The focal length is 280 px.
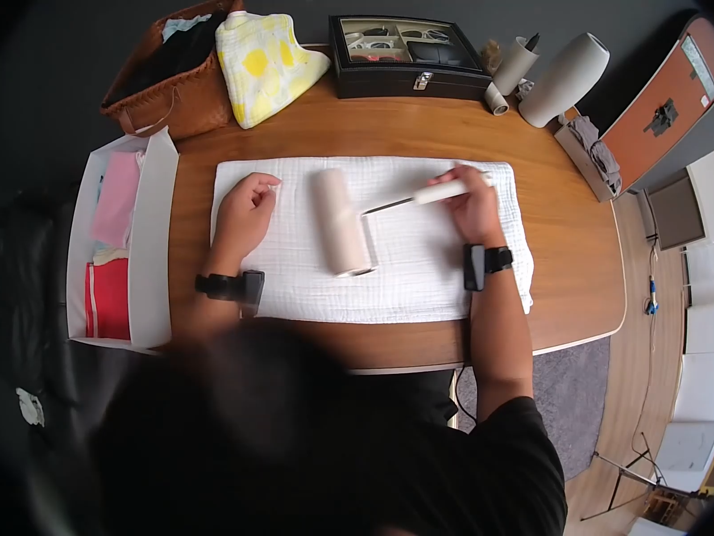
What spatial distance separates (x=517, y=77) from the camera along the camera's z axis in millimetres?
458

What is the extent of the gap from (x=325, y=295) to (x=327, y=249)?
2.66 inches

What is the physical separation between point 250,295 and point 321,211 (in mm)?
162

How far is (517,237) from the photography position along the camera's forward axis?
427mm

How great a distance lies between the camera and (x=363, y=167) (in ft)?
1.439

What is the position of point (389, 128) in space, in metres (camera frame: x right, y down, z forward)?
(0.062, -0.274, 0.487)

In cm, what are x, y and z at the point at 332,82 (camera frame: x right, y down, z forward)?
(-5.5, -40.1, 49.5)

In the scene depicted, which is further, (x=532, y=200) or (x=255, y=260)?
(x=532, y=200)

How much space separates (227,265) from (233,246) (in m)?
0.027

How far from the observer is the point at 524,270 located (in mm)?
426

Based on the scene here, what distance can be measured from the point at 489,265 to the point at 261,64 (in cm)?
52.3

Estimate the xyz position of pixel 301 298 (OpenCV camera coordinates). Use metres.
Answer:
(-0.084, 0.046, 0.404)

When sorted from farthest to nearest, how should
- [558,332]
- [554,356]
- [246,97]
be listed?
[554,356], [558,332], [246,97]

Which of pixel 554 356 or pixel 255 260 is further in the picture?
pixel 554 356

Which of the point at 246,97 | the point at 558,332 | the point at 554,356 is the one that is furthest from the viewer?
the point at 554,356

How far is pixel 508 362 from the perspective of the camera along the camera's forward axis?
0.347m

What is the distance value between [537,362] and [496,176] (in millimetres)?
1125

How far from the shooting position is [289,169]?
1.399 feet

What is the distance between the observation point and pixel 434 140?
480 mm

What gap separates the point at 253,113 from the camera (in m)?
0.424

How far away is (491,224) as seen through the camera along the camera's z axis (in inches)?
14.27

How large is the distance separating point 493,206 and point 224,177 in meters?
0.430
